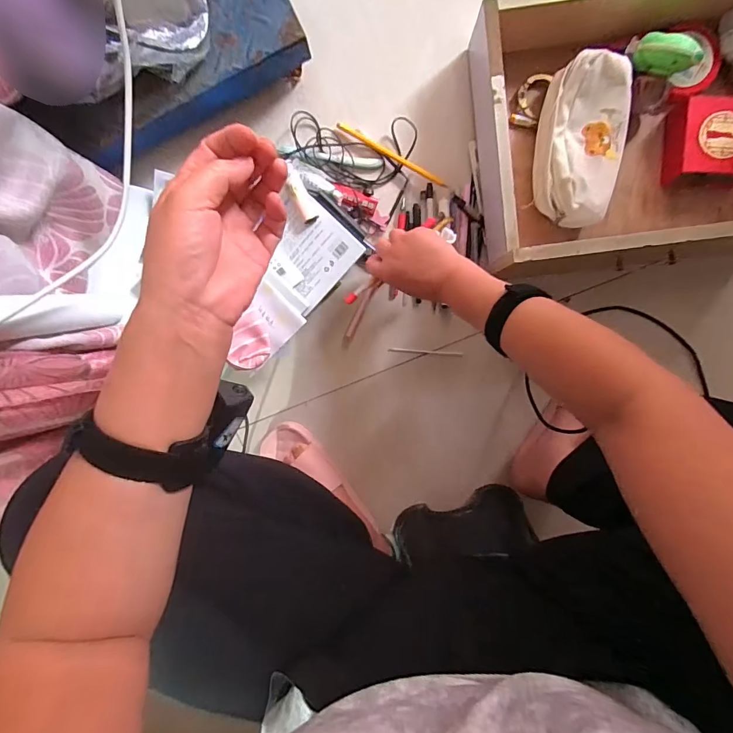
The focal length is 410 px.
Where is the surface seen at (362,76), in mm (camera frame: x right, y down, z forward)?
(-5, -392, 552)

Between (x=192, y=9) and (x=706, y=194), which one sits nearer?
(x=192, y=9)

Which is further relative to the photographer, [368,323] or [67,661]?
[368,323]

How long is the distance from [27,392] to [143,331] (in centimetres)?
22.4

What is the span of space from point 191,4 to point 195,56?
5.1cm

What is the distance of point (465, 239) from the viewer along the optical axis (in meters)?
0.58

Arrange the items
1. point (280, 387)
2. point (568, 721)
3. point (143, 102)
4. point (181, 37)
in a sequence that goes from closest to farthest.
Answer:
1. point (568, 721)
2. point (181, 37)
3. point (143, 102)
4. point (280, 387)

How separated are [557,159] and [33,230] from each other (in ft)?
2.06

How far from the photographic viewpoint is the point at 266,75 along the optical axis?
0.51m

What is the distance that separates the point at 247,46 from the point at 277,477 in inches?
19.83

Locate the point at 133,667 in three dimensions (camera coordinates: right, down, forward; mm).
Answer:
(-143, 184, 249)

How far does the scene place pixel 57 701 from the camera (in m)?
0.21

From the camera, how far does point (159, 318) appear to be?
226 millimetres

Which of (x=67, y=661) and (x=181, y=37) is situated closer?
(x=67, y=661)

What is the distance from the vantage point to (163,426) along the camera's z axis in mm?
242

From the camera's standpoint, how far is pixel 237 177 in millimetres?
248

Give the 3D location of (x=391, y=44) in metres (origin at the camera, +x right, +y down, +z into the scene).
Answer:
(0.033, -0.429, 0.543)

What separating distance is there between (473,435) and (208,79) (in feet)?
1.96

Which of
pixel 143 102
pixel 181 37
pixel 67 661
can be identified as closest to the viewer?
pixel 67 661

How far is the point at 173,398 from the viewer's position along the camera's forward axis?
0.792 ft

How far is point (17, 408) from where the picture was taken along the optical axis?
35.4 cm

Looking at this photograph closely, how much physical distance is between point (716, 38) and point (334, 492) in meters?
0.77

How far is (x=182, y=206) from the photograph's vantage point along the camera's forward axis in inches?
8.86
